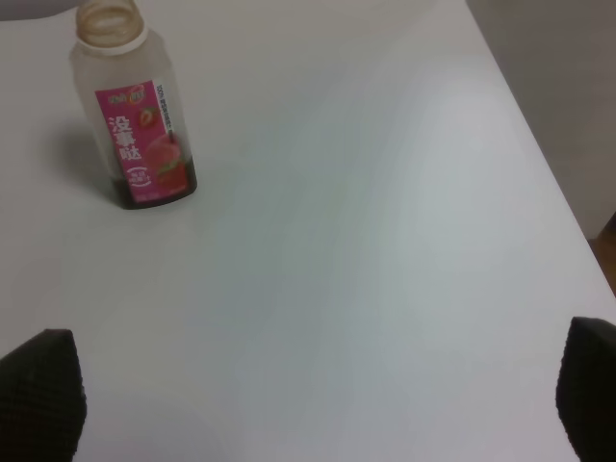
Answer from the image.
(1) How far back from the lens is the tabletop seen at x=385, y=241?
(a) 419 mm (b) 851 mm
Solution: a
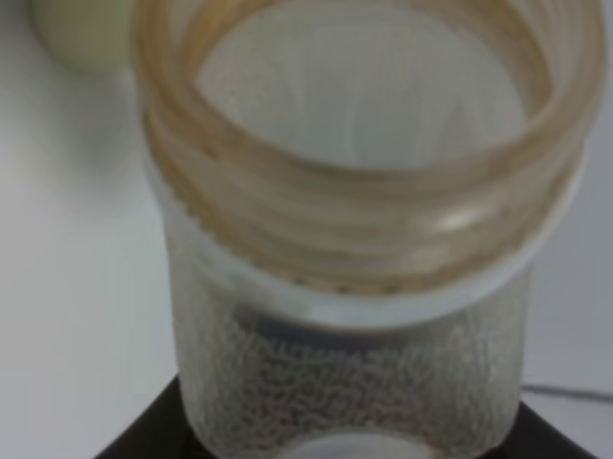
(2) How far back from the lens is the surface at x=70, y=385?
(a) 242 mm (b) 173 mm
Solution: a
